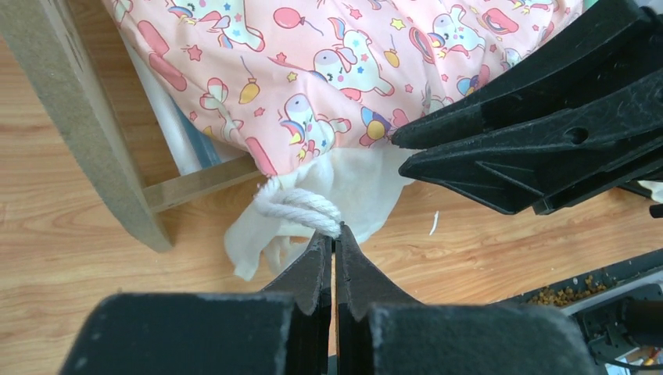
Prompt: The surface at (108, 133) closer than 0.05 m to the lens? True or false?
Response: False

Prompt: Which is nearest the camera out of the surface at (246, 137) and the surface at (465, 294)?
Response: The surface at (246, 137)

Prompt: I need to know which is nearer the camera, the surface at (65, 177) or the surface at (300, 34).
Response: The surface at (300, 34)

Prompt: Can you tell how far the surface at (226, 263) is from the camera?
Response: Approx. 0.316 m

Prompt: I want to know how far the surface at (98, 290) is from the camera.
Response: Approx. 0.275 m

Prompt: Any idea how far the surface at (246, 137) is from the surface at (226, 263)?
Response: Approx. 0.185 m

